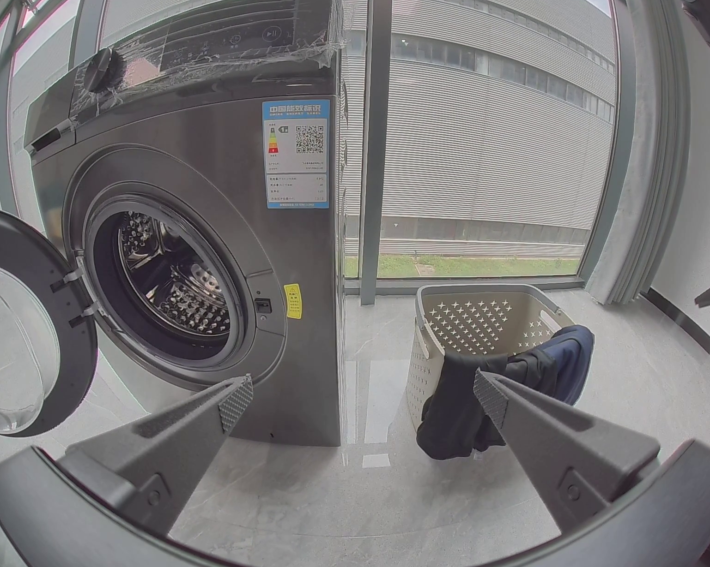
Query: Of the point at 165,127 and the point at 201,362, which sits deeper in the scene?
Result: That's the point at 201,362.
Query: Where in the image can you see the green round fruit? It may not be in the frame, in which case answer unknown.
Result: unknown
